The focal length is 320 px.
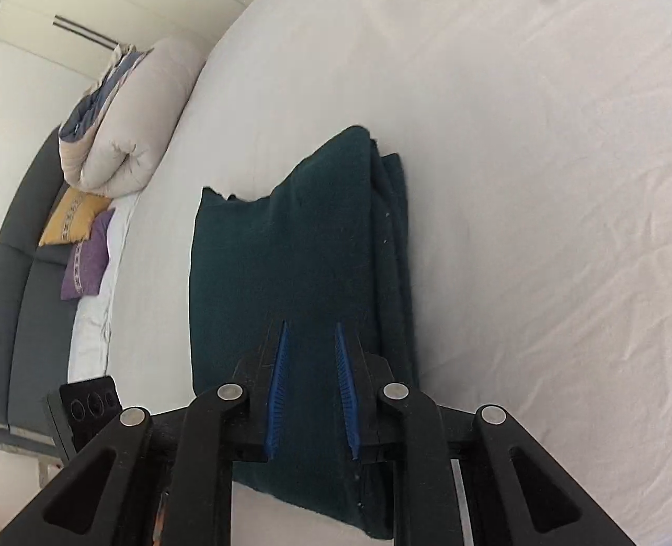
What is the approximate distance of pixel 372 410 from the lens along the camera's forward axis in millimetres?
79

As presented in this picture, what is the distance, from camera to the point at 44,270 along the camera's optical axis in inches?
43.79

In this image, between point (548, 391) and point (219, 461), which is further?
point (548, 391)

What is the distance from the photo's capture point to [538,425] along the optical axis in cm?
11.0

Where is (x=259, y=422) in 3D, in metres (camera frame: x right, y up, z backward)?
(-0.019, -0.038, -0.073)

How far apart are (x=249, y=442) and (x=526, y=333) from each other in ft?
0.41

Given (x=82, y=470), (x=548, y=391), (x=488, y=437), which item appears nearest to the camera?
(x=82, y=470)

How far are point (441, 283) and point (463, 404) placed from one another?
0.213 feet

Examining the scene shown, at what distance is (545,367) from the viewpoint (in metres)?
0.12

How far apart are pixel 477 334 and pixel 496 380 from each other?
0.03m

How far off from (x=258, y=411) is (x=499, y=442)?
6.1 centimetres

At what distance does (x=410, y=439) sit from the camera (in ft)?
0.21

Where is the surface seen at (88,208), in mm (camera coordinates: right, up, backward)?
(-1143, 283, -1144)

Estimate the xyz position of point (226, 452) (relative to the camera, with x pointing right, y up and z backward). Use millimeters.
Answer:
(-25, -42, -64)

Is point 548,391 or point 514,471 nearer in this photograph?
point 514,471

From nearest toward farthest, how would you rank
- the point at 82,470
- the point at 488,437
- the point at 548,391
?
the point at 82,470, the point at 488,437, the point at 548,391

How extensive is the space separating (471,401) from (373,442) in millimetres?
91

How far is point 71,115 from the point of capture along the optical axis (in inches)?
31.29

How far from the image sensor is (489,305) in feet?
0.48

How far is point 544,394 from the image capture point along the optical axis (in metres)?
0.11

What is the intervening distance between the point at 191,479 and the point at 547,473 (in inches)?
3.01

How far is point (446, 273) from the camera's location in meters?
0.17

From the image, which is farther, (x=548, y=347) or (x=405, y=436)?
(x=548, y=347)
